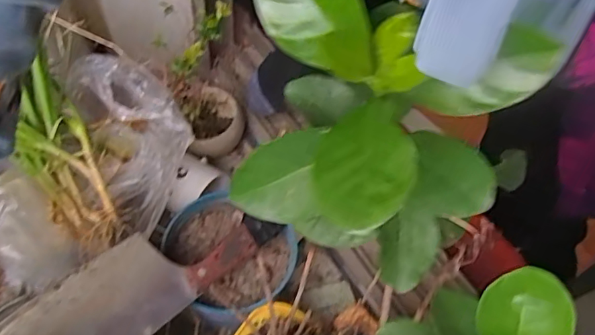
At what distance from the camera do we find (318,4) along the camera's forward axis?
0.677ft

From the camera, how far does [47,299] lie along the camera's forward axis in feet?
1.246

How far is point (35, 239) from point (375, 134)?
1.092ft

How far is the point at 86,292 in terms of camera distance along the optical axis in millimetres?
399

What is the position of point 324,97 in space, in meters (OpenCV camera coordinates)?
(0.012, -0.034, 0.256)

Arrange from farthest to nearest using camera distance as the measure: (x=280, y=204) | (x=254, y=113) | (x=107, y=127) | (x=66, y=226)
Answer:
(x=254, y=113), (x=107, y=127), (x=66, y=226), (x=280, y=204)

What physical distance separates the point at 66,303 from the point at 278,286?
0.194 meters

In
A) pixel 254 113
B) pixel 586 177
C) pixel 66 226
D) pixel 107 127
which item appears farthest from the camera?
pixel 254 113

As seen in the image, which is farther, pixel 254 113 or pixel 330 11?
pixel 254 113

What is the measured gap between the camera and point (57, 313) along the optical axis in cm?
37.8

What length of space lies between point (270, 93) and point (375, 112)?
1.533 ft

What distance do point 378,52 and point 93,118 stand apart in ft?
1.383

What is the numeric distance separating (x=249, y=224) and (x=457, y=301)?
10.82 inches

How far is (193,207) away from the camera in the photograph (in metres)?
0.500

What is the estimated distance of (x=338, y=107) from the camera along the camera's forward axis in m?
0.257

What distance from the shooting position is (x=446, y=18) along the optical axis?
6.28 inches

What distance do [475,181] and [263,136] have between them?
0.495m

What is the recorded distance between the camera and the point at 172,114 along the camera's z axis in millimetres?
476

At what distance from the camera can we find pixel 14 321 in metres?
0.360

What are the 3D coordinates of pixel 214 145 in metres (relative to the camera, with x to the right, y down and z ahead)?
(-0.111, -0.028, 0.639)

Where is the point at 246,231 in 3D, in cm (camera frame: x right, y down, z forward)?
(-5.0, 6.2, 45.7)

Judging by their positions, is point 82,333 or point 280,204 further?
point 82,333

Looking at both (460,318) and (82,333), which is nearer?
(460,318)
